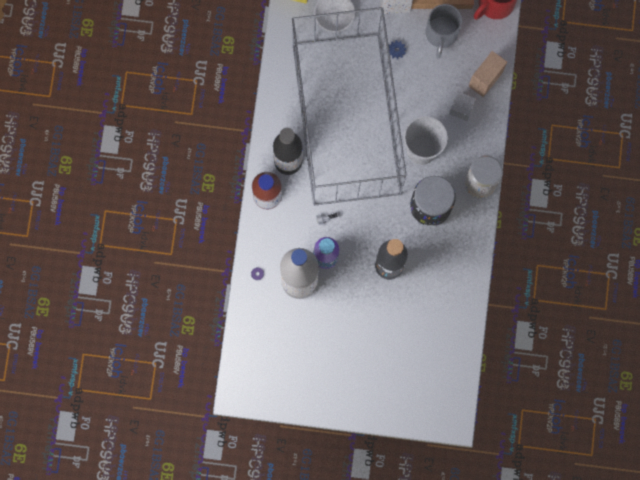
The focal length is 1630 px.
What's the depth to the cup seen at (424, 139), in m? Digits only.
3.43
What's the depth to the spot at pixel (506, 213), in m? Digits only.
4.29
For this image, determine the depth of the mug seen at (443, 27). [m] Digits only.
3.47
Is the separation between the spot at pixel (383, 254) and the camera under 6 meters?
Yes.
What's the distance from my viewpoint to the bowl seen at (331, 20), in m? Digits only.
3.47
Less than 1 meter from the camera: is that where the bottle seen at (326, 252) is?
No.
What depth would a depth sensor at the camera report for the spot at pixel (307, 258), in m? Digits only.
3.15
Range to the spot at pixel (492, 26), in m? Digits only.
3.48
